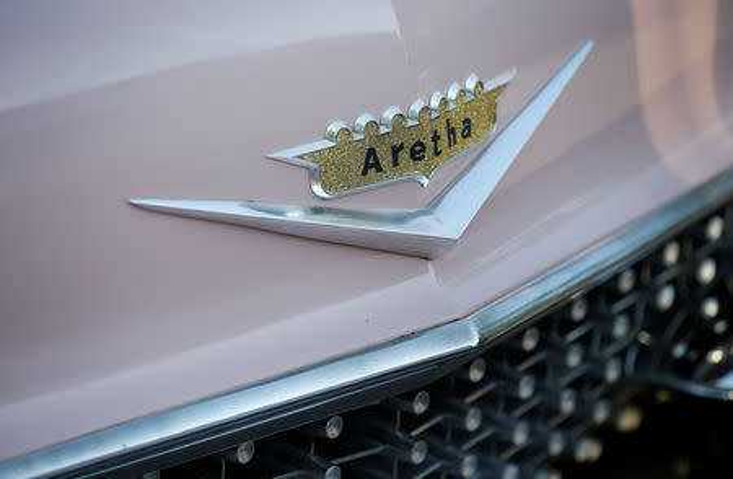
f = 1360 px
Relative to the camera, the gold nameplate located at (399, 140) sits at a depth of 1.53 m.
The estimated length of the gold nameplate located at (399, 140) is 0.28 m.
